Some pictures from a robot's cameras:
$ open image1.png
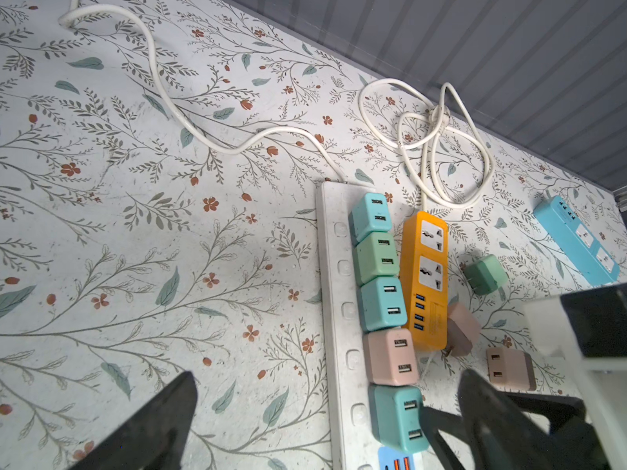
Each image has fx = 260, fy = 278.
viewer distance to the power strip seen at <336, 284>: 27.2cm.
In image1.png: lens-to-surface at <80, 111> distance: 29.0cm.
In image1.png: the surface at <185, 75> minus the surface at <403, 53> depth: -13.0cm.
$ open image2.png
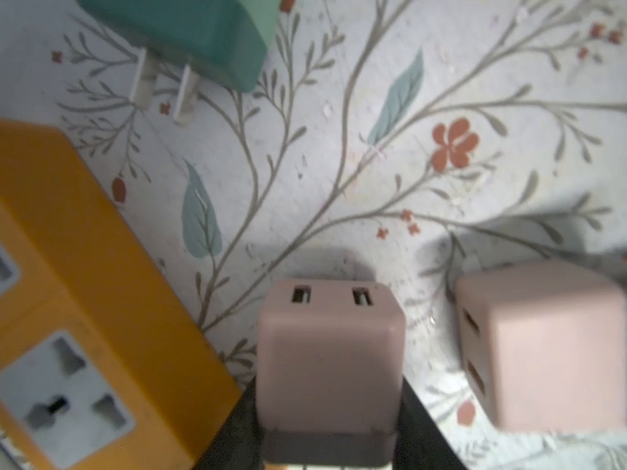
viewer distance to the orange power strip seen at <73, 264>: 8.1cm.
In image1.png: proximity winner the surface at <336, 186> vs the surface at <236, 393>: The surface at <236, 393>.
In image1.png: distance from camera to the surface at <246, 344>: 25.3cm.
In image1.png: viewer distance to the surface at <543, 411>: 16.1cm.
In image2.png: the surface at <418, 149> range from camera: 8.4cm.
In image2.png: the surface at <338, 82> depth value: 8.4cm.
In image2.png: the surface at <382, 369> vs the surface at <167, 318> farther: The surface at <167, 318>.
